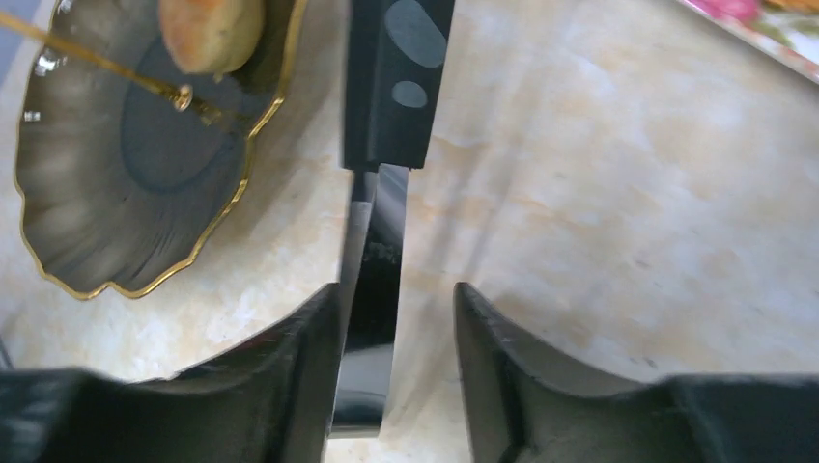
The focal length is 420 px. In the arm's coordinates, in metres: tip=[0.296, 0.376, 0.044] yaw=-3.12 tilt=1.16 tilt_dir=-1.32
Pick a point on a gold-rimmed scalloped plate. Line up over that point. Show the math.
Gold-rimmed scalloped plate: at (131, 174)
Where the gripper would land: (398, 291)
Offset right in the picture ≈ -0.203 m
Offset up in the picture ≈ 0.084 m
Picture right, in the arm's axes = (cos(yaw), sin(yaw)) = (cos(-3.12), sin(-3.12)) = (-1.000, -0.022)
Picture up, in the arm's axes = (-sin(yaw), cos(yaw)) = (0.022, -1.000)
Move = offset right × picture right + offset up × picture up = -0.203 × (-1.000, -0.022) + 0.084 × (0.022, -1.000) = (0.205, -0.080) m
Target = tip + move = (0.296, 0.376) + (0.205, -0.080) = (0.501, 0.296) m
Distance to move = √(0.205² + (-0.080)²) = 0.220 m
Lined up to begin with (within 0.02 m)? 0.220 ≥ 0.02, so no
